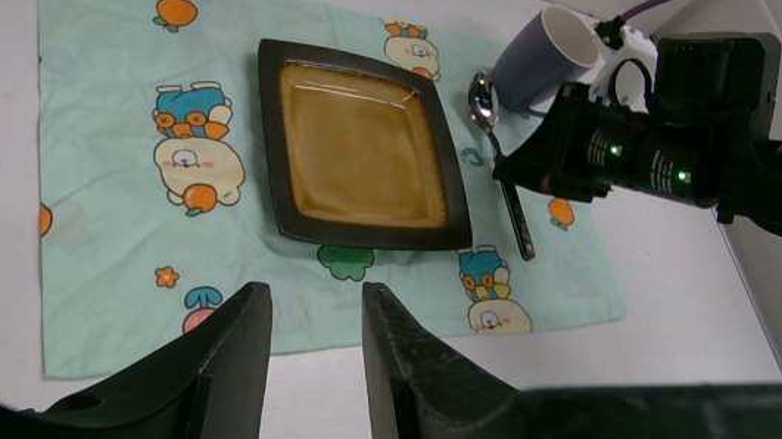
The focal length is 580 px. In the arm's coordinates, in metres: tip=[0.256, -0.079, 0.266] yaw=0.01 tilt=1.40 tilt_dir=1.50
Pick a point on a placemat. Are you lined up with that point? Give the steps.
Placemat: pixel (149, 81)
Spot straight below the gripper: (145, 434)
Gap right in the image ≈ -0.037 m
Gap up in the image ≈ 0.268 m
Image right, in the arm's axes = (cos(yaw), sin(yaw)) = (cos(0.01), sin(0.01)) = (1.000, 0.010)
Image up, in the arm's axes = (-sin(yaw), cos(yaw)) = (-0.010, 1.000)
Move = gap right × image right + gap up × image up = -0.037 × (1.000, 0.010) + 0.268 × (-0.010, 1.000) = (-0.040, 0.268) m
Target = tip + move = (0.256, -0.079) + (-0.040, 0.268) = (0.216, 0.189) m
Length of the move = √((-0.040)² + 0.268²) = 0.271 m
Lined up (within 0.02 m)? 0.271 ≥ 0.02, so no
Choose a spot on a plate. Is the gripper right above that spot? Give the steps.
Plate: pixel (363, 162)
Spot straight below the gripper: (145, 434)
Gap right in the image ≈ 0.155 m
Gap up in the image ≈ 0.243 m
Image right, in the arm's axes = (cos(yaw), sin(yaw)) = (cos(0.01), sin(0.01)) = (1.000, 0.010)
Image up, in the arm's axes = (-sin(yaw), cos(yaw)) = (-0.010, 1.000)
Move = gap right × image right + gap up × image up = 0.155 × (1.000, 0.010) + 0.243 × (-0.010, 1.000) = (0.153, 0.245) m
Target = tip + move = (0.256, -0.079) + (0.153, 0.245) = (0.409, 0.166) m
Length of the move = √(0.153² + 0.245²) = 0.289 m
Lined up (within 0.02 m)? 0.289 ≥ 0.02, so no
